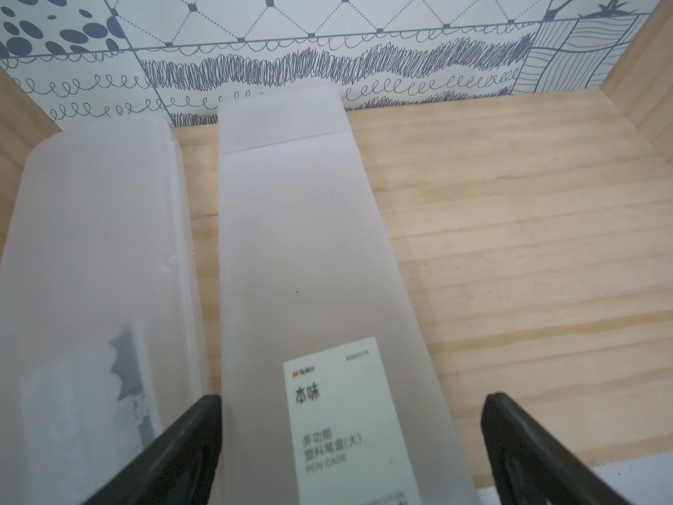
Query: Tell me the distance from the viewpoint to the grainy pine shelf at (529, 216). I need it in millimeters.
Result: about 153 millimeters
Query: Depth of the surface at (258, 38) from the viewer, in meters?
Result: about 0.287 meters
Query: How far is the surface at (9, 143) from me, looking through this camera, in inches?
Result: about 6.4 inches
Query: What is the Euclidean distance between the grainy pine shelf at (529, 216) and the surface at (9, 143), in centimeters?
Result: about 27.7 centimeters
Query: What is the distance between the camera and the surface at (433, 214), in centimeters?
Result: about 15.7 centimeters
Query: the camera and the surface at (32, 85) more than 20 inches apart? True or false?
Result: false
